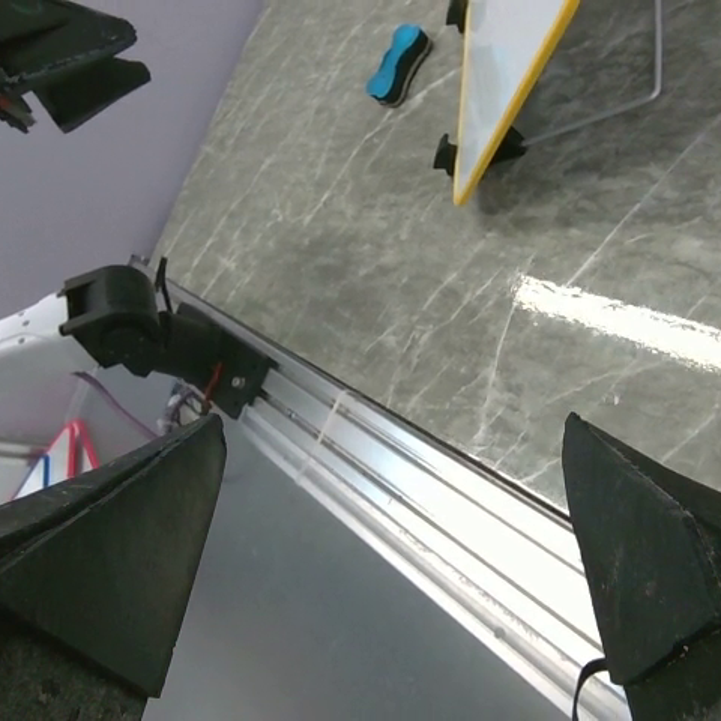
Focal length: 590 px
The small blue eraser at pixel (388, 86) has a width of thirty-three millimetres.
In this image, the depth of the small blue eraser at pixel (388, 86) is roughly five hundred forty-one millimetres.
In camera coordinates, the whiteboard at pixel (511, 38) has a depth of three hundred forty-eight millimetres.
The physical length of the small blue eraser at pixel (388, 86) comes to roughly seventy-four millimetres.
